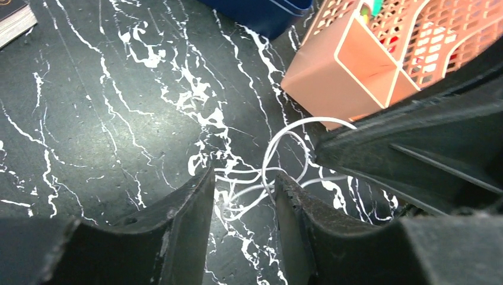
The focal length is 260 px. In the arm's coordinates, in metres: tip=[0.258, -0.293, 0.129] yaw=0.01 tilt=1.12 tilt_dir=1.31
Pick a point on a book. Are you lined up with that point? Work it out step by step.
Book: pixel (18, 20)
Where the gripper would land, going straight down: (186, 180)
Error right in the picture ≈ -0.136 m
Error up in the picture ≈ 0.113 m
Picture right, in the arm's axes = (cos(yaw), sin(yaw)) = (cos(0.01), sin(0.01)) = (1.000, 0.010)
Picture up, in the arm's axes = (-sin(yaw), cos(yaw)) = (-0.010, 1.000)
Move = error right * picture right + error up * picture up = -0.136 * (1.000, 0.010) + 0.113 * (-0.010, 1.000) = (-0.137, 0.112) m
Target = tip + move = (0.258, -0.293) + (-0.137, 0.112) = (0.121, -0.181) m
Distance to move = sqrt((-0.137)^2 + 0.112^2) = 0.177 m
Lined up (within 0.02 m)? 0.177 >= 0.02, so no
